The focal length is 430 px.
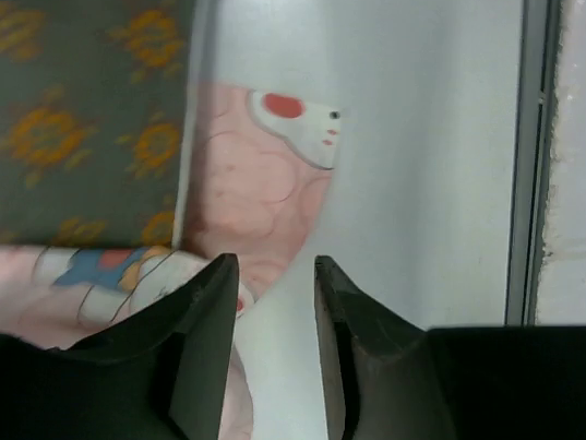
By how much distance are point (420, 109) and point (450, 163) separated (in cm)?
3.8

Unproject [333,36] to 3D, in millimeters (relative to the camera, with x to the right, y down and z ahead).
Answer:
(22, -100, 230)

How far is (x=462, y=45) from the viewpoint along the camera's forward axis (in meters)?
0.228

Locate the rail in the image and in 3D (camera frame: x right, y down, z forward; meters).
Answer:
(534, 134), at (0.140, -0.049, 0.245)

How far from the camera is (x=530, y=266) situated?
280mm

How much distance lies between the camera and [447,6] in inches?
8.65

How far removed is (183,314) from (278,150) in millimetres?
181

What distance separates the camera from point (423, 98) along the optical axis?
241mm

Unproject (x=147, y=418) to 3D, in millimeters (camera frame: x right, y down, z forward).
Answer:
(-23, 31, 66)

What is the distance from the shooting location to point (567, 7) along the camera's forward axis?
216mm

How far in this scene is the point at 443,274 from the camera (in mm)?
291

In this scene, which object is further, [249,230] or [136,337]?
[249,230]

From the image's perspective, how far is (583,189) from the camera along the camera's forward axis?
256 millimetres

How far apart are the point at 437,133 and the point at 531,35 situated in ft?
0.224

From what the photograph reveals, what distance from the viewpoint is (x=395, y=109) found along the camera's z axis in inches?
9.65

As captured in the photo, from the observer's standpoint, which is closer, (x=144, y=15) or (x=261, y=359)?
(x=144, y=15)

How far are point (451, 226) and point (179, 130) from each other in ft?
0.593

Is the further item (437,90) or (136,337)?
(437,90)

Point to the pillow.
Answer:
(48, 91)
